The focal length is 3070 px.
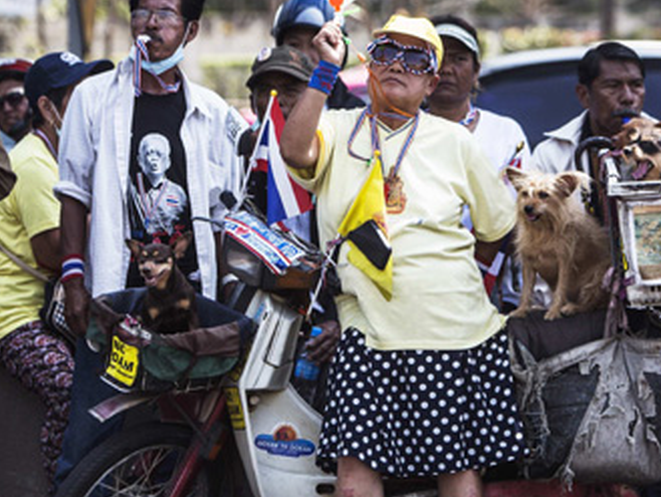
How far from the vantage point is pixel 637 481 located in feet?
34.0

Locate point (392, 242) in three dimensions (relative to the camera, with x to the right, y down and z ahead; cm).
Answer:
(21, -2, 1016)

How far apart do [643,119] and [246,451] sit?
1.76 meters

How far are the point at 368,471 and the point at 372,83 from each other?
4.33 feet

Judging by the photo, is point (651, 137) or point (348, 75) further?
point (348, 75)

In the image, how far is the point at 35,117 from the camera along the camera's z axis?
41.2 feet

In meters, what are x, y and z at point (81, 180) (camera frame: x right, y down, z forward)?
(-0.91, -0.25, 11.27)

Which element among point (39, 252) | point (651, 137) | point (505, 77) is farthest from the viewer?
point (505, 77)

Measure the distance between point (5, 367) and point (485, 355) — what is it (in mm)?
2672

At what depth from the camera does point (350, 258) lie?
10.2 metres

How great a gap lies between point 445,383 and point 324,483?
64 centimetres

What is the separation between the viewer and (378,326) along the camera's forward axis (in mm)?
10141

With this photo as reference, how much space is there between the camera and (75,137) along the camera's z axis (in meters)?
11.2

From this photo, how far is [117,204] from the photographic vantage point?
11.1 meters

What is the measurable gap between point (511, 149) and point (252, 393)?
7.54 ft

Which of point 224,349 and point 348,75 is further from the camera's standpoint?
point 348,75

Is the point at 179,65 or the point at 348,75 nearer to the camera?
the point at 179,65

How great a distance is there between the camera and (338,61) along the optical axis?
9.88m

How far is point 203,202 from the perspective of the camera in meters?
11.2

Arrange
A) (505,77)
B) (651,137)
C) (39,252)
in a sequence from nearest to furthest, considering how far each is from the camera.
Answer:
(651,137) < (39,252) < (505,77)

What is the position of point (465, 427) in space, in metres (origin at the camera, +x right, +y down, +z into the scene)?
(0.45, 0.59, 10.19)

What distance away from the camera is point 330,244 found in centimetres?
1032

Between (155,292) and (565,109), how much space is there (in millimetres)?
7259
